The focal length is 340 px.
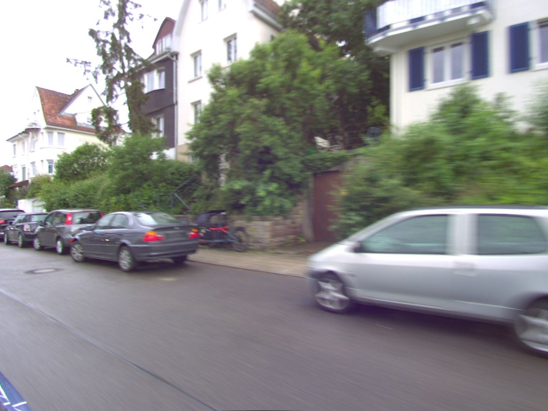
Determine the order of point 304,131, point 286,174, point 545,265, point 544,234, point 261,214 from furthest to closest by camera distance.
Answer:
point 304,131 > point 286,174 > point 261,214 > point 544,234 > point 545,265

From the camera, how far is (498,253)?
3.50 m

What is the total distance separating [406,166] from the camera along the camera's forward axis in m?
8.36

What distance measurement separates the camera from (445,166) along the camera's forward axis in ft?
26.2

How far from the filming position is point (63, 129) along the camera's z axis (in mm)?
38340

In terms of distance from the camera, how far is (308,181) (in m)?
12.5

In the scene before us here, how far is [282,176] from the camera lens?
11.4 m

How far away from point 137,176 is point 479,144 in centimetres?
1411

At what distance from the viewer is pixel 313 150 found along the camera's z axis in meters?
12.5

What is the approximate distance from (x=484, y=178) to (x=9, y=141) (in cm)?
5403

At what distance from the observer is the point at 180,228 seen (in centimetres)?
813

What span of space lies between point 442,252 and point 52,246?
1229 cm

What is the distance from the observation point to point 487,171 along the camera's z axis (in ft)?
24.9

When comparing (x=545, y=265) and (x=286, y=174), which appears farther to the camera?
(x=286, y=174)

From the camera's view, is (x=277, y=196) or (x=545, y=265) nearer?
(x=545, y=265)

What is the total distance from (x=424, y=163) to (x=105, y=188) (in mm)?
13475

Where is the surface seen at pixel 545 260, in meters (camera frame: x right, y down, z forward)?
(2.53, 0.49, 3.28)

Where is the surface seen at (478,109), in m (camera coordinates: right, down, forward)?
(5.00, -2.28, 8.50)

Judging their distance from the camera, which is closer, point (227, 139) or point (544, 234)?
point (544, 234)

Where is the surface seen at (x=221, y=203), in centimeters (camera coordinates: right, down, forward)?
(-184, -6, 1182)

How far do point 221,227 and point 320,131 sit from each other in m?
6.84

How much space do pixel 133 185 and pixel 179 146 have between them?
23.1ft

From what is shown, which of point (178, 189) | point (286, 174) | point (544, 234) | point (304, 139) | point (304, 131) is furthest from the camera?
point (178, 189)
